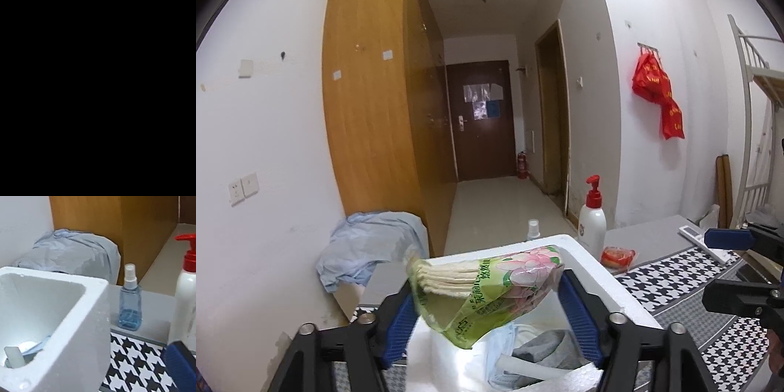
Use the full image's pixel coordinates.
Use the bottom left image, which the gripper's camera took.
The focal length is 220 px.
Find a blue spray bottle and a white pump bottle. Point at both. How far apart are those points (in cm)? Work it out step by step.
Blue spray bottle: pixel (130, 300), depth ≈ 38.0 cm
White pump bottle: pixel (186, 297), depth ≈ 28.3 cm
Gap across the image ≈ 6.2 cm
Depth gap = 38.0 − 28.3 = 9.7 cm
Total distance = √(gap across the image² + depth gap²) = √(6.2² + 9.7²) = 11.5 cm
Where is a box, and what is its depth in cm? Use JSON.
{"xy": [74, 357], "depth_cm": 20.1}
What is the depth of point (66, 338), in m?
0.19
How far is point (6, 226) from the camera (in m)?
1.35
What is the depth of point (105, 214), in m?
1.42
